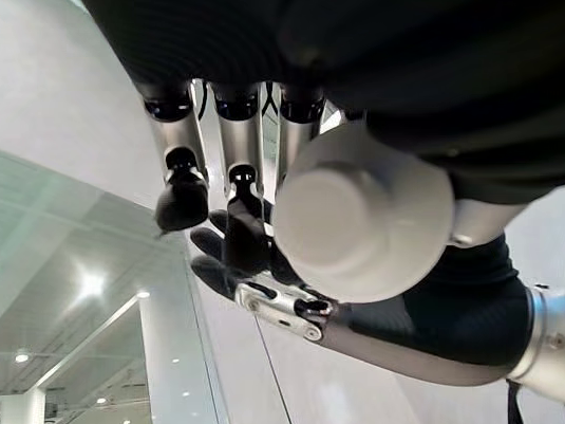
depth to point (314, 228): 0.102 m
more remote of point (327, 399) and point (391, 302): Point (327, 399)
more distant: point (463, 140) or point (502, 293): Point (502, 293)
d(point (314, 228), point (391, 302)): 0.101 m
